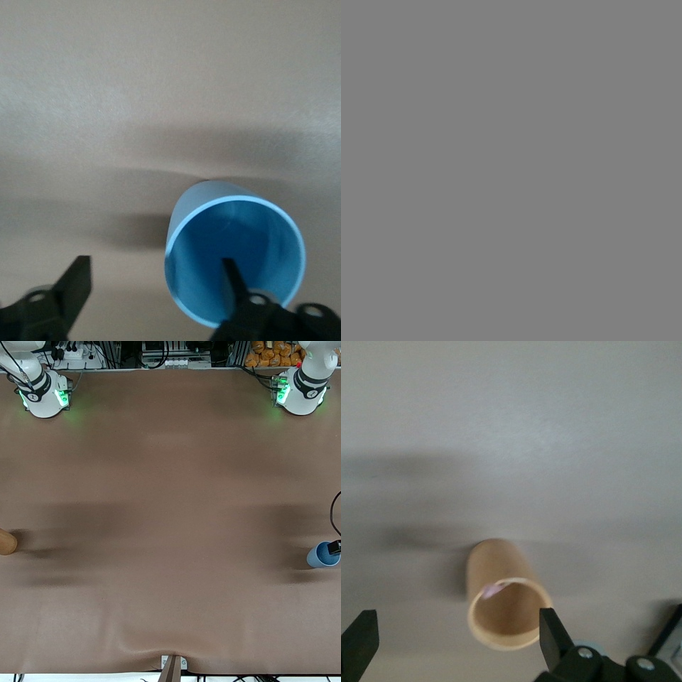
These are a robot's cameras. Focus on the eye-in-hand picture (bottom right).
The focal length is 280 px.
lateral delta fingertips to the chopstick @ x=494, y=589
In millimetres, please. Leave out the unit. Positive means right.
28
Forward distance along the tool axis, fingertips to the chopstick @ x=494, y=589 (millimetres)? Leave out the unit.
94
